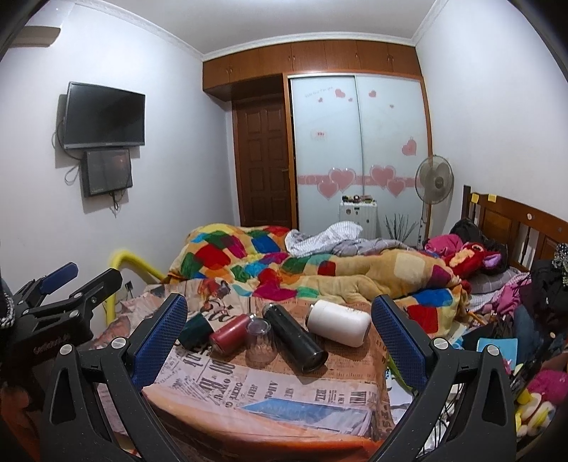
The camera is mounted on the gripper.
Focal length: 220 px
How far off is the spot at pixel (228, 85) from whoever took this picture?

2.126 meters

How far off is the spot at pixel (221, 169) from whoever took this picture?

2.819 meters

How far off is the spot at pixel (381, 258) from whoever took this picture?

0.786 meters

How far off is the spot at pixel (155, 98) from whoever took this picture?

1.442 meters

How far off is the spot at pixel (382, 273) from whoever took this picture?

0.754 meters

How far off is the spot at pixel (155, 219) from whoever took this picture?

1.667 meters

